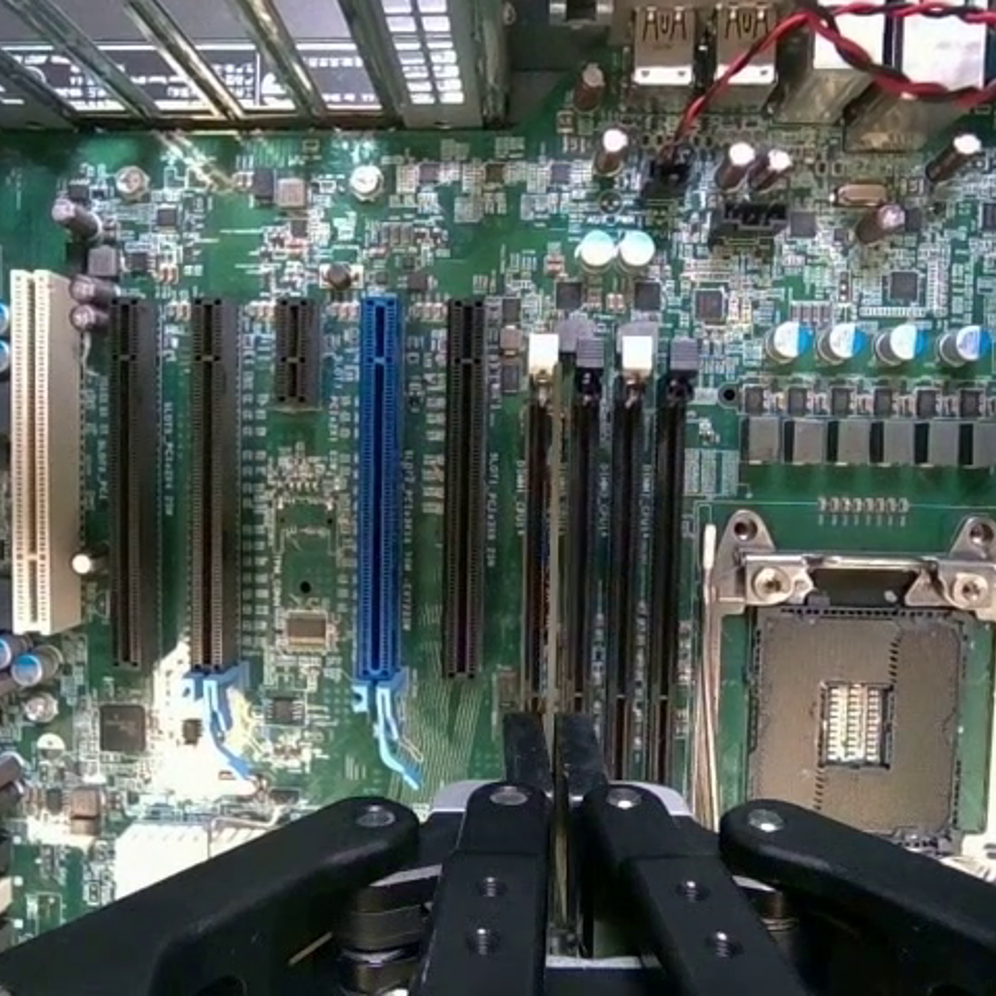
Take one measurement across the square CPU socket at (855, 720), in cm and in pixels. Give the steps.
Actual size ≈ 5.0 cm
Edge pixels: (753, 717), (958, 724)
Size in the image = √((958 - 753)² + (724 - 717)²) = 205 px
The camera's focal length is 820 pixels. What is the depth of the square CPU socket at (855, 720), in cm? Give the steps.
Depth = focal length × actual size / size in the image = 820 × 5.0 / 205 = 20.0 cm
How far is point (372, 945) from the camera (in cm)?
9.7
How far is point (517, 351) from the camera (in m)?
0.197
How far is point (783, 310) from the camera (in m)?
0.194
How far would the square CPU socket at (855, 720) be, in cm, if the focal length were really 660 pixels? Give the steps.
Depth = focal length × actual size / size in the image = 660 × 5.0 / 205 = 16.1 cm
